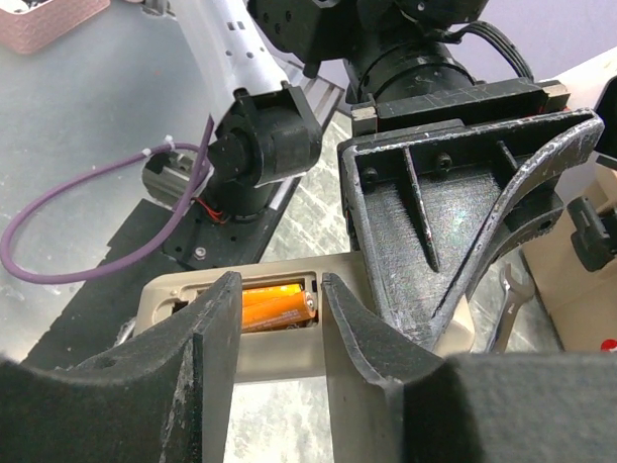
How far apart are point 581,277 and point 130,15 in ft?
2.200

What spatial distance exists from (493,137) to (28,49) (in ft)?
1.774

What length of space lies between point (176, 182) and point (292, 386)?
240mm

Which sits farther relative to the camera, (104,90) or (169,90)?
(169,90)

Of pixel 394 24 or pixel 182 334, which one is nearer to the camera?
pixel 182 334

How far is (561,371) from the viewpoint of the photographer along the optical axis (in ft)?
0.109

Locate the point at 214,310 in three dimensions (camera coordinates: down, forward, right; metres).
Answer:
(0.019, 0.105, -0.023)

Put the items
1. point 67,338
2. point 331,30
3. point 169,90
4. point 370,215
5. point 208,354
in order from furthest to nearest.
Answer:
point 169,90 → point 67,338 → point 331,30 → point 370,215 → point 208,354

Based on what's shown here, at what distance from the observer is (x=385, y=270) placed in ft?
0.514

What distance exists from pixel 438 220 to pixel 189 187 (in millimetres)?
283

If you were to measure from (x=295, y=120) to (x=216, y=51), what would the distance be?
0.291ft

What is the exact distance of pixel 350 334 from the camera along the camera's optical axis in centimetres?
9.1

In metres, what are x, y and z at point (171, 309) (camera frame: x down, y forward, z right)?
(0.032, 0.177, -0.056)

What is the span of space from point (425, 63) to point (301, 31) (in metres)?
0.086

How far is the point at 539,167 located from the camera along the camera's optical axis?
0.541ft

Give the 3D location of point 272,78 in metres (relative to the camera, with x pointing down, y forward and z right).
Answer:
(-0.131, 0.373, -0.031)

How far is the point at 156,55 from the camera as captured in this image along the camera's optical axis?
574 millimetres

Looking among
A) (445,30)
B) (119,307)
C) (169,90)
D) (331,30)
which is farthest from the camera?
(169,90)

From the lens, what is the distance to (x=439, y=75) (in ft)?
0.678

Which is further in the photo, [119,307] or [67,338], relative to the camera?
[119,307]

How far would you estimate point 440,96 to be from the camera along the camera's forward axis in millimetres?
183

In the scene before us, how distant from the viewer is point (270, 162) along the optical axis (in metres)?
0.358

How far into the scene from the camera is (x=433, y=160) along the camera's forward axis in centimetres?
17.5
